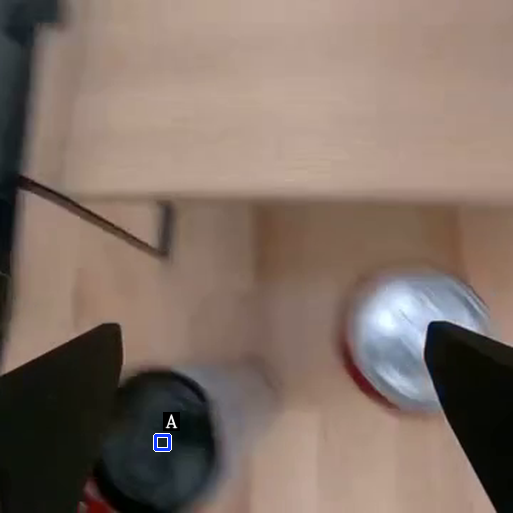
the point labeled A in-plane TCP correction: left: 3.7 cm and down: 6.7 cm
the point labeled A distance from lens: 16.9 cm
